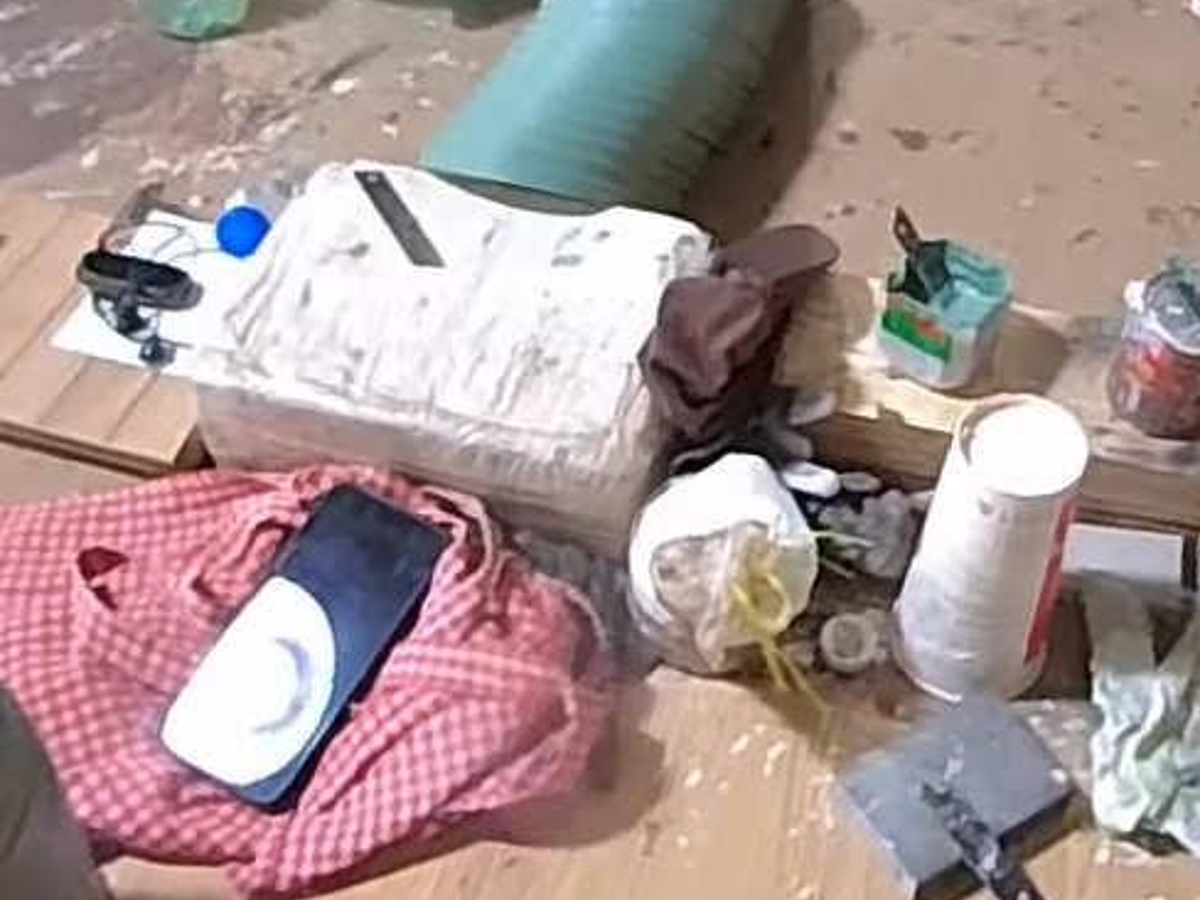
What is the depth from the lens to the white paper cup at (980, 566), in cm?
73.7
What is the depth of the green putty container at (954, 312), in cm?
83.0
